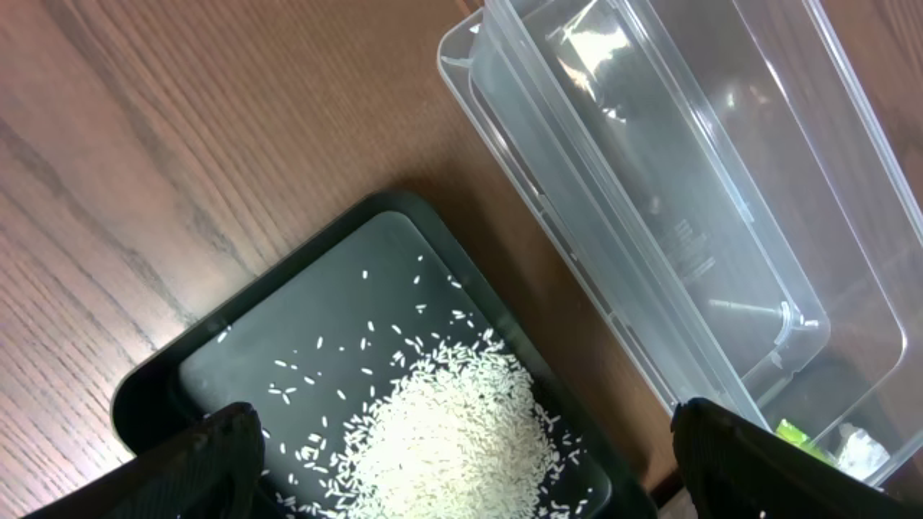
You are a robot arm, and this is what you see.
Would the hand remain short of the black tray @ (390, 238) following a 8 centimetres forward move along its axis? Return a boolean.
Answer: true
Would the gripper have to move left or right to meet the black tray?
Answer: left
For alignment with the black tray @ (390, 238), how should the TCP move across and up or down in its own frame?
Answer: left: 4.5 centimetres, down: 4.1 centimetres
